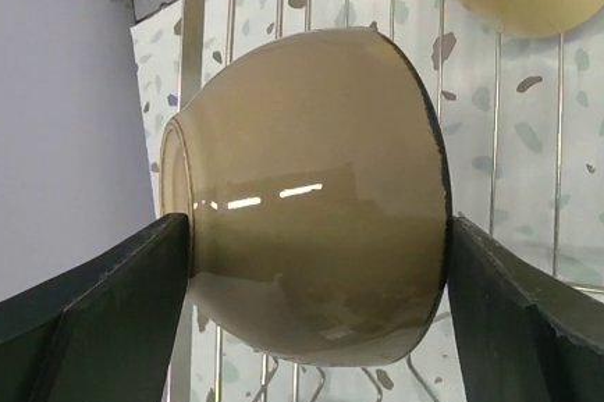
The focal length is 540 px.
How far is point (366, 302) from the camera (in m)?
0.128
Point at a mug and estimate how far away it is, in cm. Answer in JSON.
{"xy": [302, 162], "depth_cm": 12.6}
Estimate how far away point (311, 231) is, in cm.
12.4
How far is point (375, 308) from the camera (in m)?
0.129
